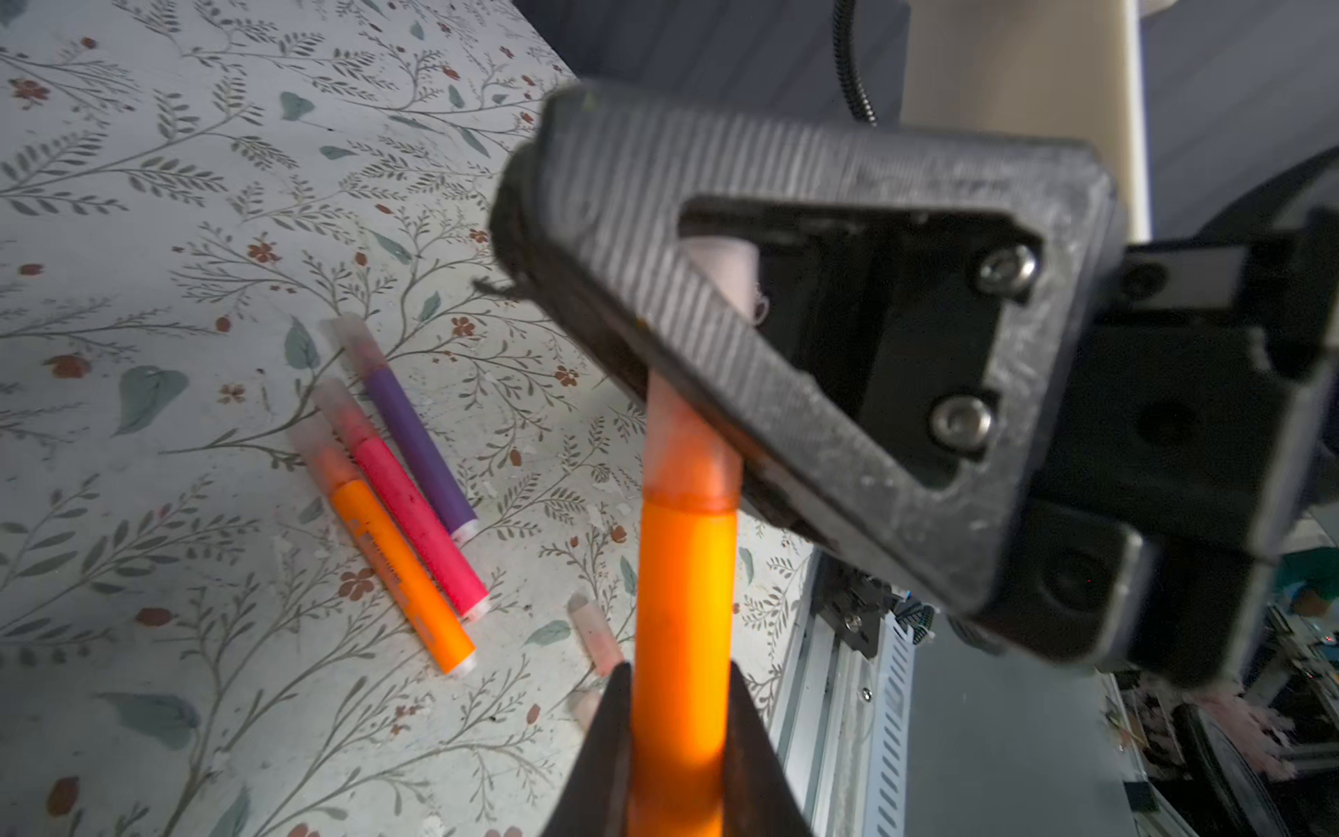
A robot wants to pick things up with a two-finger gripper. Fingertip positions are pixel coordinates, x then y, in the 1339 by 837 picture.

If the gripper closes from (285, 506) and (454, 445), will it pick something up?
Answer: Yes

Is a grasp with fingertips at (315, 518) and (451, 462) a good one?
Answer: Yes

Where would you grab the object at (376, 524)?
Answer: [[298, 513], [453, 452]]

